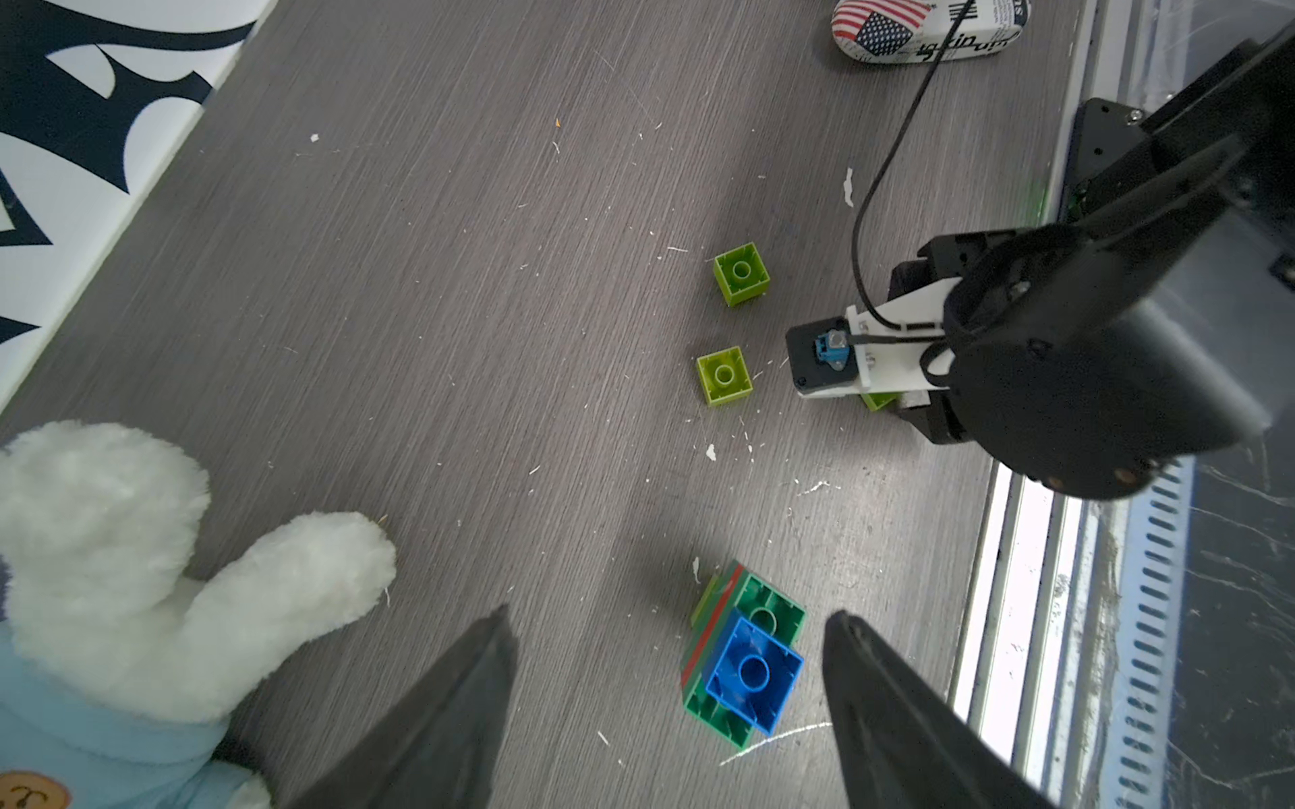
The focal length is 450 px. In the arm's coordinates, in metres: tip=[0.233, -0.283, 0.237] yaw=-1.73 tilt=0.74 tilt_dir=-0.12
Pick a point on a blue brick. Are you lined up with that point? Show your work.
Blue brick: at (753, 667)
Where the gripper would land if it went straight down: (671, 560)
Offset right in the image: about 0.037 m
Offset up in the image: about -0.034 m
Image right, in the arm's axes = (cos(yaw), sin(yaw)) = (cos(-1.73), sin(-1.73)) = (-0.159, -0.987)
Image up, in the arm's axes = (-sin(yaw), cos(yaw)) = (0.987, -0.159)
Move = offset right * image right + offset up * image up = 0.037 * (-0.159, -0.987) + (-0.034) * (0.987, -0.159) = (-0.039, -0.031) m
New position = tip + move = (0.233, -0.283) + (-0.039, -0.031) = (0.194, -0.314) m
Distance to move = sqrt((-0.039)^2 + (-0.031)^2) = 0.050 m
Lined up (within 0.02 m)? 0.050 >= 0.02, so no
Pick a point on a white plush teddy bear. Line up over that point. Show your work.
White plush teddy bear: at (137, 650)
Where the gripper would land if it went straight down: (671, 560)
Offset right in the image: about -0.289 m
Offset up in the image: about -0.037 m
Image right, in the arm's axes = (cos(yaw), sin(yaw)) = (cos(-1.73), sin(-1.73)) = (-0.159, -0.987)
Image up, in the arm's axes = (-sin(yaw), cos(yaw)) = (0.987, -0.159)
Move = offset right * image right + offset up * image up = -0.289 * (-0.159, -0.987) + (-0.037) * (0.987, -0.159) = (0.009, 0.291) m
New position = tip + move = (0.233, -0.283) + (0.009, 0.291) = (0.242, 0.008) m
Distance to move = sqrt(0.009^2 + 0.291^2) = 0.291 m
Already lined up (within 0.02 m)? 0.291 >= 0.02, so no
